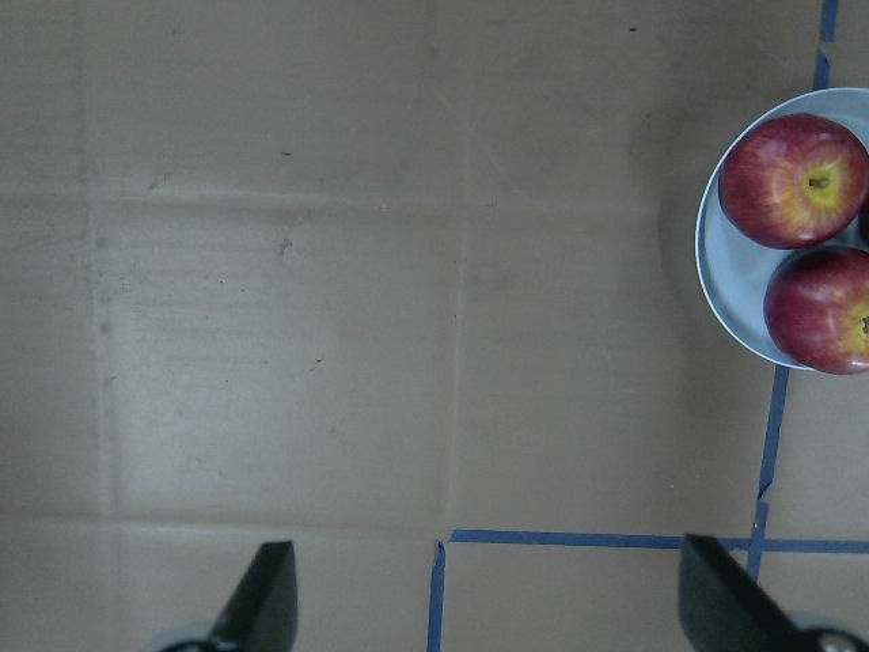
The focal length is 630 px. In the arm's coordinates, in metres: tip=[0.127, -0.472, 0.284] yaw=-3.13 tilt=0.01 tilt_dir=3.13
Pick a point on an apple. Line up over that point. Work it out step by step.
Apple: at (794, 175)
Spot straight below the gripper: (451, 362)
Gap right in the image ≈ 0.194 m
Gap up in the image ≈ 0.116 m
Image right, in the arm's axes = (cos(yaw), sin(yaw)) = (cos(-3.13), sin(-3.13)) = (-1.000, -0.012)
Image up, in the arm's axes = (-sin(yaw), cos(yaw)) = (0.012, -1.000)
Move = gap right * image right + gap up * image up = 0.194 * (-1.000, -0.012) + 0.116 * (0.012, -1.000) = (-0.193, -0.118) m
Goal = tip + move = (0.127, -0.472) + (-0.193, -0.118) = (-0.066, -0.590) m
Distance to move = sqrt((-0.193)^2 + (-0.118)^2) = 0.226 m
Lined up already (within 0.02 m)? 0.226 >= 0.02, so no
